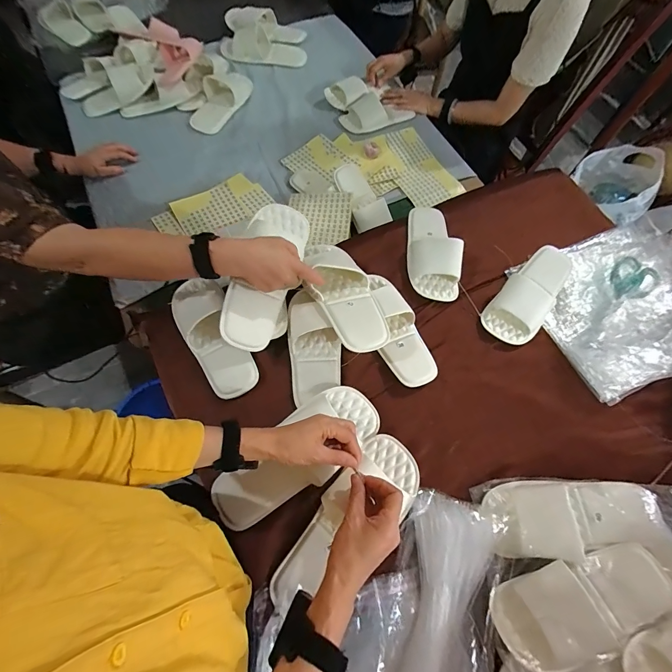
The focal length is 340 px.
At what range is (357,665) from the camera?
0.424 metres

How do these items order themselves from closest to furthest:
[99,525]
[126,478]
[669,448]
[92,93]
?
[99,525], [126,478], [669,448], [92,93]

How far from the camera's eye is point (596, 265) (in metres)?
0.701

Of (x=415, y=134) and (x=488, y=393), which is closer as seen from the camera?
(x=488, y=393)

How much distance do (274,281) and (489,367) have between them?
0.413 m

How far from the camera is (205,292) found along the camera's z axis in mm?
592

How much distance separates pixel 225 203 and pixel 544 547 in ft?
3.003

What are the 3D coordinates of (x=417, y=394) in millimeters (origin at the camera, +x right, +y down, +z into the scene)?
(142, 102, 589)

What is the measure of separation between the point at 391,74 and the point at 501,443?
3.602 feet

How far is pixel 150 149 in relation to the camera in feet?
3.058

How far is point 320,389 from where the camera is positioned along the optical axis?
569 mm

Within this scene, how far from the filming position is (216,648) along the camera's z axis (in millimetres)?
291

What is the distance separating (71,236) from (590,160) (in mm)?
1326

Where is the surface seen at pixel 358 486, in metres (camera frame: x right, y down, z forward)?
(0.028, 0.189, 0.425)

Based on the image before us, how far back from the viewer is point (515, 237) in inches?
28.91

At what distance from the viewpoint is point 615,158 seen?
104.2 centimetres

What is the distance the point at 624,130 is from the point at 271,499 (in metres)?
1.467

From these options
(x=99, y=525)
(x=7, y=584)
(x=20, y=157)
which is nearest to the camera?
(x=7, y=584)

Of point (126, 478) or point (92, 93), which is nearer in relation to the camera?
point (126, 478)

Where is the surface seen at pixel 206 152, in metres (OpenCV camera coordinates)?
(-0.357, -0.506, 0.936)

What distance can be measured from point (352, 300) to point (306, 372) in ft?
0.490

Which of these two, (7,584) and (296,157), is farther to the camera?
(296,157)

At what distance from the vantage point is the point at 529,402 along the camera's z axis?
59.5 centimetres
